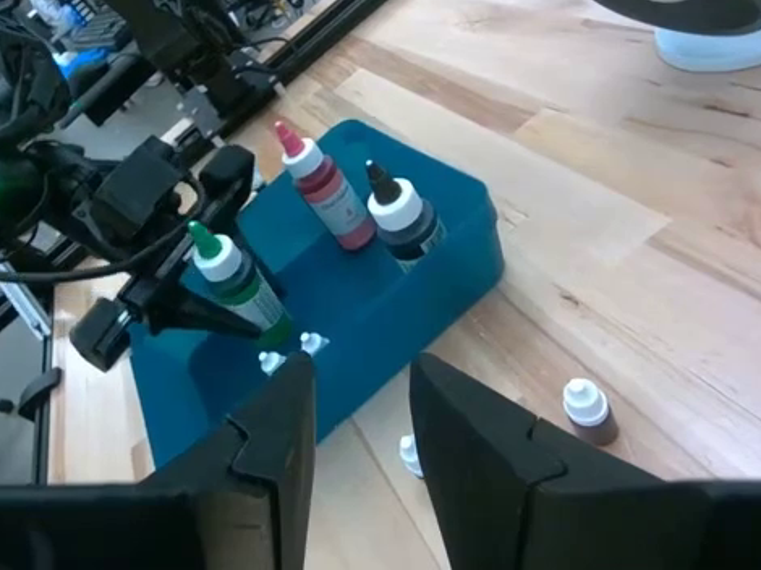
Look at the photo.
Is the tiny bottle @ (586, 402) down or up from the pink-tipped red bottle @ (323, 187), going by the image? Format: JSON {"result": "down"}
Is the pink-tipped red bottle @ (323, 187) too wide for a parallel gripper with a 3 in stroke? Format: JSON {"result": false}
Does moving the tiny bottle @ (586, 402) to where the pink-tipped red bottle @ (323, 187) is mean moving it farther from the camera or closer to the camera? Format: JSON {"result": "farther"}
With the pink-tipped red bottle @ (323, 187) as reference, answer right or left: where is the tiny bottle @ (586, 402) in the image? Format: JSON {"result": "right"}
